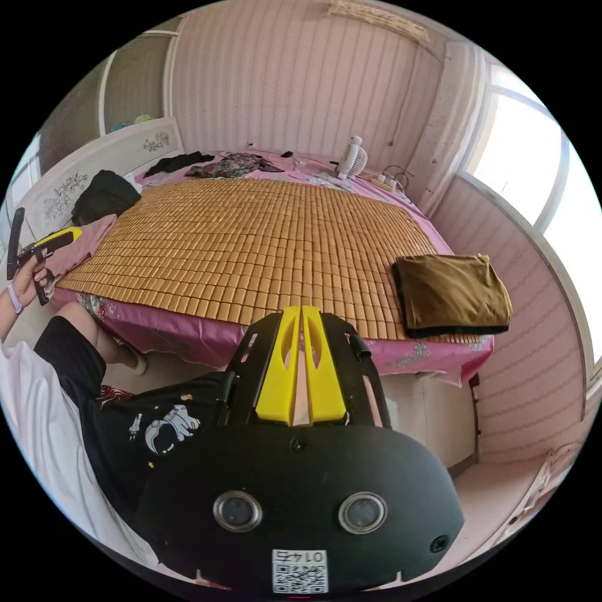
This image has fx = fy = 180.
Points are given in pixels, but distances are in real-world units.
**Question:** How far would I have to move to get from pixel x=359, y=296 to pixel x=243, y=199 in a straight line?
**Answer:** Approximately 0.580 m.

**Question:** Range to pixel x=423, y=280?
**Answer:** Approximately 0.361 m.

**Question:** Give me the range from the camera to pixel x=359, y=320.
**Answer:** Approximately 0.360 m.

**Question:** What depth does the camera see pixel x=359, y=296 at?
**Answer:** Approximately 0.394 m.

